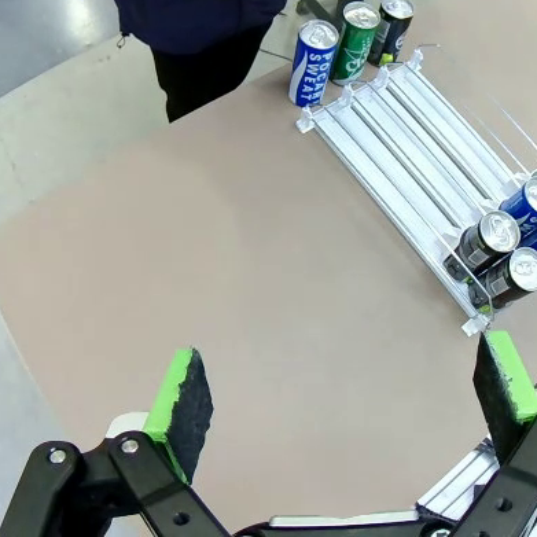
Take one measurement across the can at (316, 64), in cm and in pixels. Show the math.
Actual size: about 4.8 cm
Opposite edges: (294, 60), (330, 67)
Size in the image = sqrt((330 - 294)^2 + (67 - 60)^2) = 37 px
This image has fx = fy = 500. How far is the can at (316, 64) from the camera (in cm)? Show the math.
Distance = focal length * actual size / size in the image = 500 * 4.8 / 37 = 64.9 cm
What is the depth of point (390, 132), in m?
0.714
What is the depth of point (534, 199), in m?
0.545
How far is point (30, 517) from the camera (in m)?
0.074
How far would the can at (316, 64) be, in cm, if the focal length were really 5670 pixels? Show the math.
Distance = focal length * actual size / size in the image = 5670 * 4.8 / 37 = 735.6 cm
